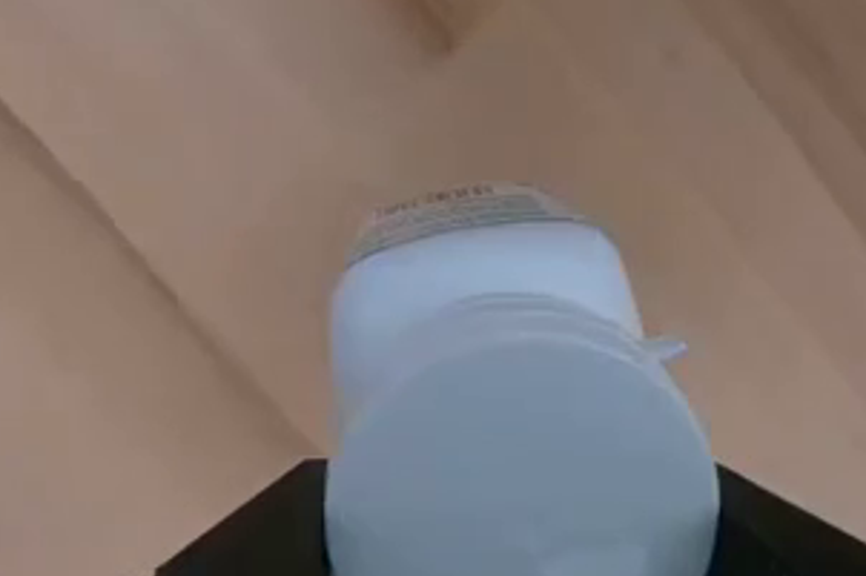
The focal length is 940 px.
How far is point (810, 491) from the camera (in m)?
0.195
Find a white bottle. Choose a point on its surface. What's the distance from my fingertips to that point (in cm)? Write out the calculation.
Where the fingertips would meet: pixel (520, 494), depth ≈ 10.9 cm
White bottle: pixel (523, 471), depth ≈ 9.1 cm
Ahead = object depth - fingertip depth = 9.1 - 10.9 = -1.8 cm
Right of the fingertips ≈ -0.1 cm
Down from the fingertips ≈ -0.5 cm
Straight-line distance = sqrt(ahead^2 + right^2 + down^2) = sqrt((-1.8)^2 + (-0.1)^2 + (-0.5)^2) = 1.9 cm
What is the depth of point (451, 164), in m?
0.186
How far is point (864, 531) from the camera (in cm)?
19.6
